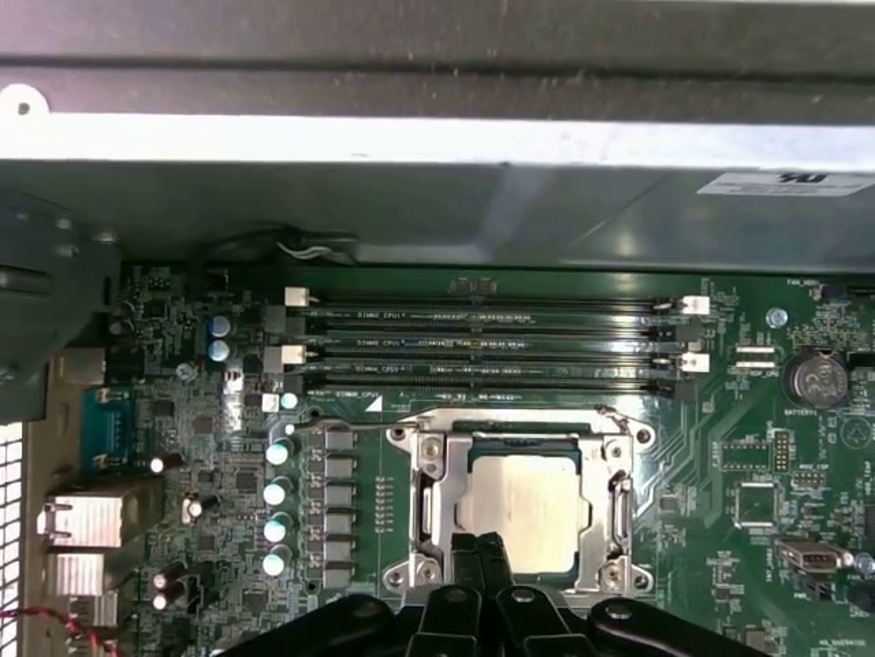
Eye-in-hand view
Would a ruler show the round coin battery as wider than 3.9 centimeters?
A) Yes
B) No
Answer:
B)
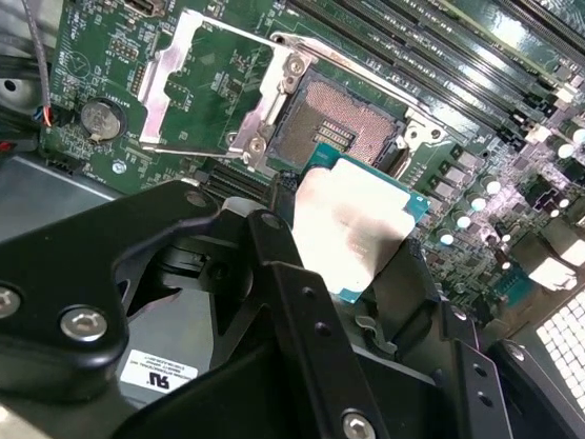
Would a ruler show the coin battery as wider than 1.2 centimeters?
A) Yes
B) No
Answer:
A)
